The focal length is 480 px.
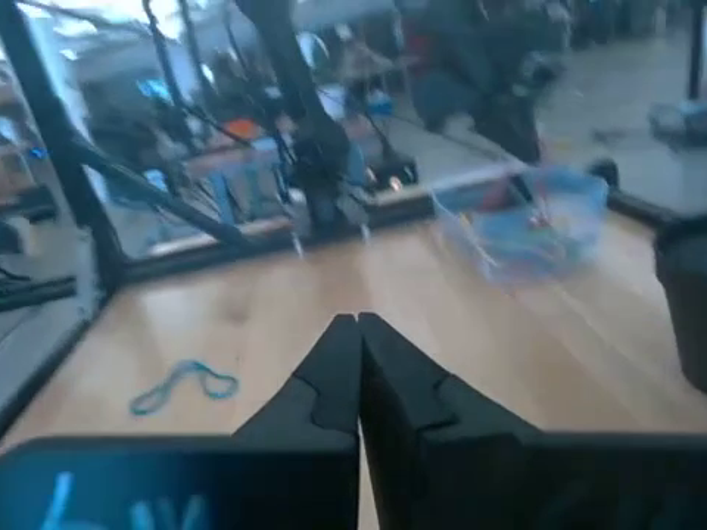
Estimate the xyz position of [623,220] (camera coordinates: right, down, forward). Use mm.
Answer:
(329, -55, 616)

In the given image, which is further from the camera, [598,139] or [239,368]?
[598,139]

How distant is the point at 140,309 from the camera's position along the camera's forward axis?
2.119ft

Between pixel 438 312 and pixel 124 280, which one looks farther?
pixel 124 280

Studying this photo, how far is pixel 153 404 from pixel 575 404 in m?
0.35

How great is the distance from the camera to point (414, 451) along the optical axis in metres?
0.07

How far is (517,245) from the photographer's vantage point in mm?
504

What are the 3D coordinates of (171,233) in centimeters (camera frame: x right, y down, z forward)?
(-31.7, -5.5, 80.5)

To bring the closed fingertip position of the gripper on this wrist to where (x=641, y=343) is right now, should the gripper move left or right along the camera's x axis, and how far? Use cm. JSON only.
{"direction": "right", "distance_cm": 22.4}

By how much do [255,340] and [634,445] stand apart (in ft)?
1.62

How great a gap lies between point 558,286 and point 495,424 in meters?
0.48

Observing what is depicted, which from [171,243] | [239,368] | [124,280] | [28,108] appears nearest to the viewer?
[239,368]

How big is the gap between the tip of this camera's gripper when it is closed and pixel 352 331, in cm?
1.6

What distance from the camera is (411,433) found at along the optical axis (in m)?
0.07

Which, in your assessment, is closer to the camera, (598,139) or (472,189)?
(472,189)

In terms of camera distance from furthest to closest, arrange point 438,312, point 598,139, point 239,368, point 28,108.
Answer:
point 598,139 > point 28,108 > point 438,312 > point 239,368

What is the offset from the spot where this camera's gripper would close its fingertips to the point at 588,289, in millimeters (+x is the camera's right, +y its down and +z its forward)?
(225, 6, 375)

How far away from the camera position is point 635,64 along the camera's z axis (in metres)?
4.13

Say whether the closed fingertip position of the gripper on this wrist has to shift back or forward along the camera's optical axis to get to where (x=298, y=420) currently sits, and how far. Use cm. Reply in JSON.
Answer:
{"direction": "back", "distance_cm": 4.9}

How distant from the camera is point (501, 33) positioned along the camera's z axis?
1.611 feet

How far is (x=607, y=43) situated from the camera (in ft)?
13.80

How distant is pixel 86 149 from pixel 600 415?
69.5cm

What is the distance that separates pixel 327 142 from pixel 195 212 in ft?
0.75

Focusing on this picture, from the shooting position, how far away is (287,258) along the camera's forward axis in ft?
2.35

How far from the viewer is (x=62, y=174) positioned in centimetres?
66.3

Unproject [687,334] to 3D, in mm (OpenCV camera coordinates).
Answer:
(217, 46, 333)

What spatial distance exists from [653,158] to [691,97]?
2.632 feet
